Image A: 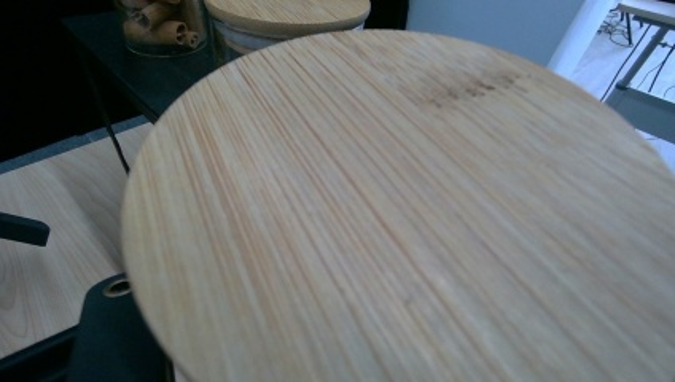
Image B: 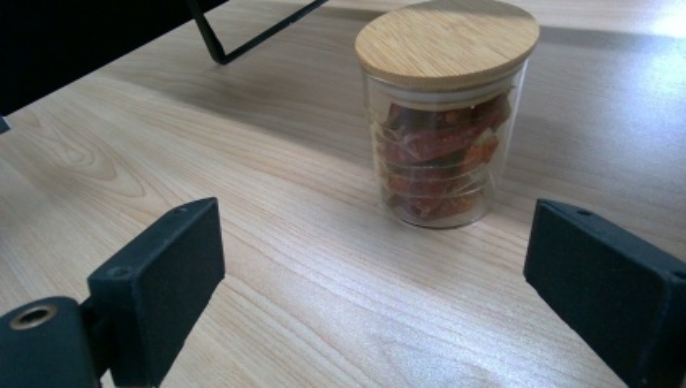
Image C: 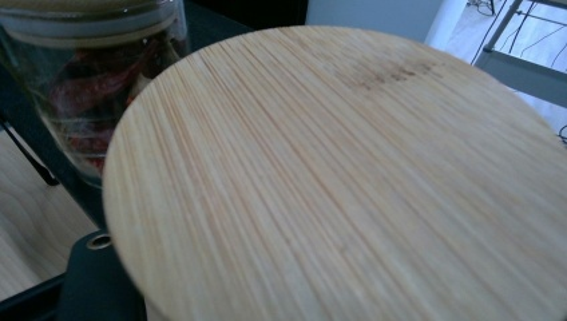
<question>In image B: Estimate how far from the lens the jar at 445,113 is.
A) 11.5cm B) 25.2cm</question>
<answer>A</answer>
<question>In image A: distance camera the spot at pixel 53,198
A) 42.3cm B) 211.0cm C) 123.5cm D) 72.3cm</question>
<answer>A</answer>
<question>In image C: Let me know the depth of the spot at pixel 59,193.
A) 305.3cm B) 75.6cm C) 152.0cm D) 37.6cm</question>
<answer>D</answer>
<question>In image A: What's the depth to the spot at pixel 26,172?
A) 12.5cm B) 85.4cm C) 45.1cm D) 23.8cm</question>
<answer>C</answer>
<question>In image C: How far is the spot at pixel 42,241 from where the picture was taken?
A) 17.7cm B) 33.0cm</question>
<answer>B</answer>
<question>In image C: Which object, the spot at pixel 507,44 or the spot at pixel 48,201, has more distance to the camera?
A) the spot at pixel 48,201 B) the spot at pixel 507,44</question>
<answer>B</answer>
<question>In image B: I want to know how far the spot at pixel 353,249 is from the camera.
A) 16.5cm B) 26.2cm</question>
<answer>A</answer>
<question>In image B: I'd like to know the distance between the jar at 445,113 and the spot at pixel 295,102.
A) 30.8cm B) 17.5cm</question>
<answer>B</answer>
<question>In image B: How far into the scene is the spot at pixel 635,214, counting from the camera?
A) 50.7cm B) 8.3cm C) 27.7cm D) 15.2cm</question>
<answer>D</answer>
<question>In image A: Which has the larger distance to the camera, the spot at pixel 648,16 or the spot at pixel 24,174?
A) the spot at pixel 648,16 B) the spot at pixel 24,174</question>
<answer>A</answer>
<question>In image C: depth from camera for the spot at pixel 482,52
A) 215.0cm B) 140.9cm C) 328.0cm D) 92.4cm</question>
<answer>B</answer>
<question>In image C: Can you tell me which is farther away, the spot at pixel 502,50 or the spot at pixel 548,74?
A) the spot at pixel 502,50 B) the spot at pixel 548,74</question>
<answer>A</answer>
